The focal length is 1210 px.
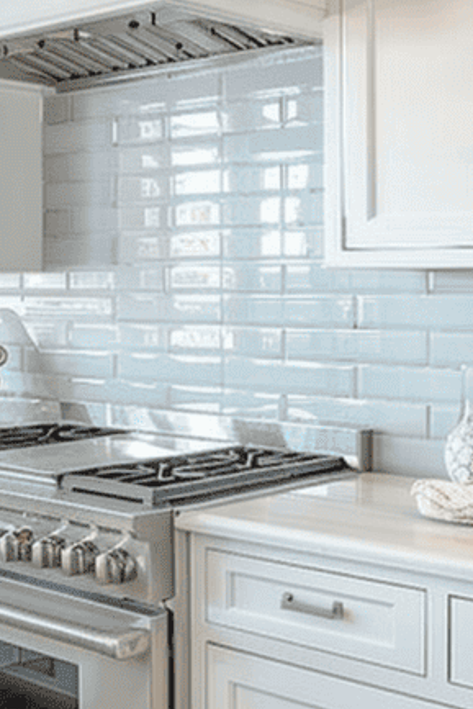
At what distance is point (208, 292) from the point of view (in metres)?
3.00

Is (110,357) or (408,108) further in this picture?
(110,357)

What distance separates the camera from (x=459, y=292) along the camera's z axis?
2.56 m

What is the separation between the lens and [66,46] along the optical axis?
283 cm

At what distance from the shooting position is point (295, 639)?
2.06 meters

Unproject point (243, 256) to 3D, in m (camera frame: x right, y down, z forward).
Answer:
(0.01, -0.24, 2.92)

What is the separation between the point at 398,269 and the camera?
2.49 m

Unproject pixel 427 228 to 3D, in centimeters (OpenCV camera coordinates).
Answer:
(35, -23, 226)

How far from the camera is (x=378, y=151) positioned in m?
2.33

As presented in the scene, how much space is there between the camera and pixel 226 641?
2.16 metres

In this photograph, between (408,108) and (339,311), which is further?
(339,311)

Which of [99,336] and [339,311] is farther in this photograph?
[99,336]

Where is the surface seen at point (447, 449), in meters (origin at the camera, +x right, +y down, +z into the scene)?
(0.41, 0.19, 2.39)

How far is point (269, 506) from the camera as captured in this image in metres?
2.26

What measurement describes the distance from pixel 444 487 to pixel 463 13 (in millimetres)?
850

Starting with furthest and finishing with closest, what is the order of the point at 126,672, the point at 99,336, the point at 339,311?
the point at 99,336 > the point at 339,311 > the point at 126,672

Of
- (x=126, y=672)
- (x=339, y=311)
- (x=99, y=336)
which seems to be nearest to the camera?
(x=126, y=672)

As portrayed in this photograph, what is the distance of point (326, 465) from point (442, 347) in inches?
13.9

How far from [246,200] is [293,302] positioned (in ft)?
0.92

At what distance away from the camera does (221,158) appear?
2.95 meters

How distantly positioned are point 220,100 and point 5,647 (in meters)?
1.38

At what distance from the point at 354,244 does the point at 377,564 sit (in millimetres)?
695

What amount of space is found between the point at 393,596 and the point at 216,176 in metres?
1.35
